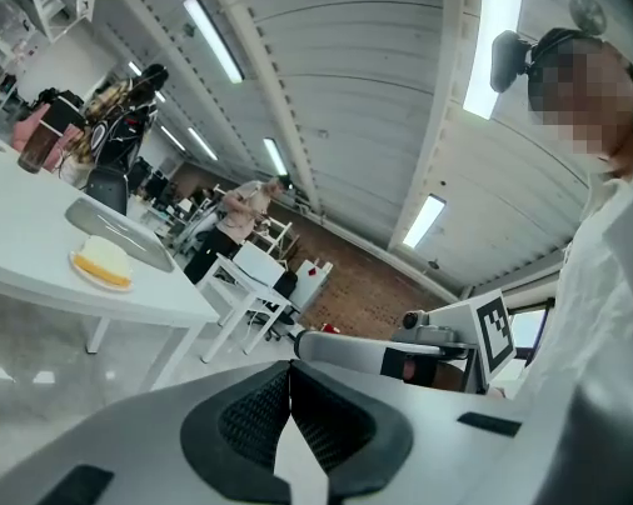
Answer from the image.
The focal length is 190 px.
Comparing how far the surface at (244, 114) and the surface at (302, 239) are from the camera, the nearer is the surface at (244, 114).
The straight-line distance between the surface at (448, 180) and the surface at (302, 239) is 3.3 meters.
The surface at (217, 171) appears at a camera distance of 5.1 meters.
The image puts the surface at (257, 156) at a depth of 4.3 meters.
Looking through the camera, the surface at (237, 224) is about 1.8 meters away.
